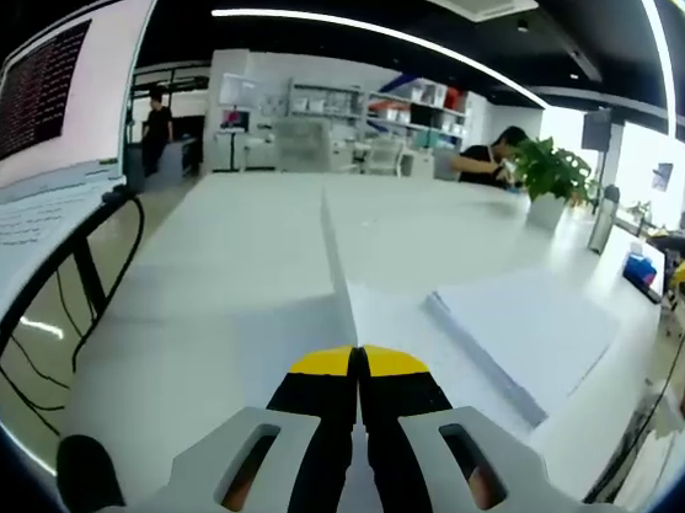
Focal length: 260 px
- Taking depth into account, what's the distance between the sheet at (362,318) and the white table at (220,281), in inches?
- Approximately 7.7 inches
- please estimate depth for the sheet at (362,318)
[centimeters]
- Approximately 29.6 centimeters
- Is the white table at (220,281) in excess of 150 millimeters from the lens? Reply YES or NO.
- YES
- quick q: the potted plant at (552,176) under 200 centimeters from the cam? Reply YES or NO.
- YES
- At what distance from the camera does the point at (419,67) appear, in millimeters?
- Approximately 4374 millimeters
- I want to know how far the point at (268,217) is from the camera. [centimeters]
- Approximately 56.5 centimeters
